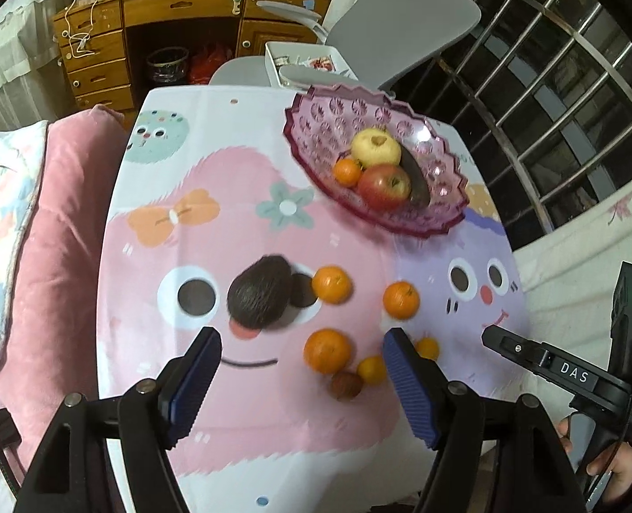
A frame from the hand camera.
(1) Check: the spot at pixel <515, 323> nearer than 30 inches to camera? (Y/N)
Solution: Y
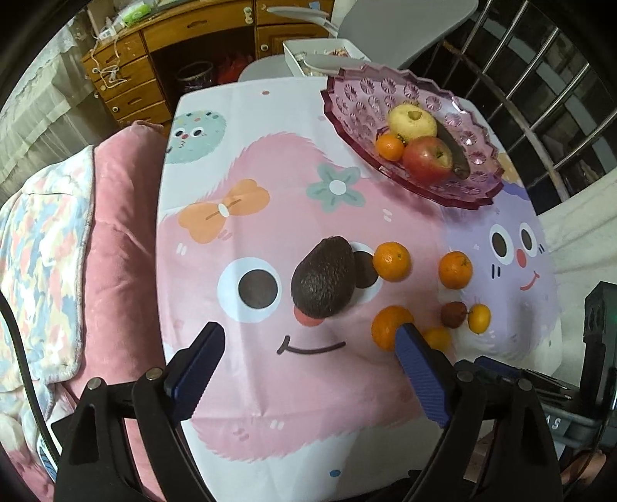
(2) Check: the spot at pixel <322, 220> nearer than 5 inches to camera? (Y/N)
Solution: N
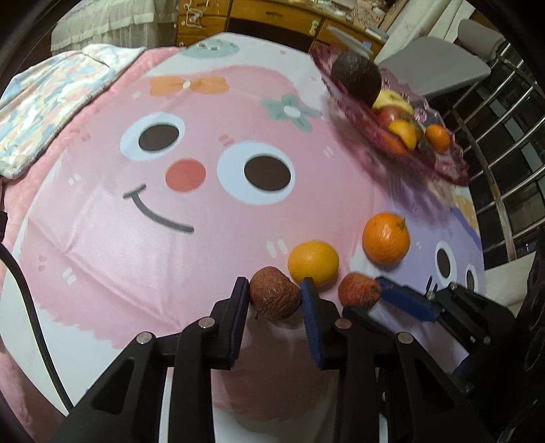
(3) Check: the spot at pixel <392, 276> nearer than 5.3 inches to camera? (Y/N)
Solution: N
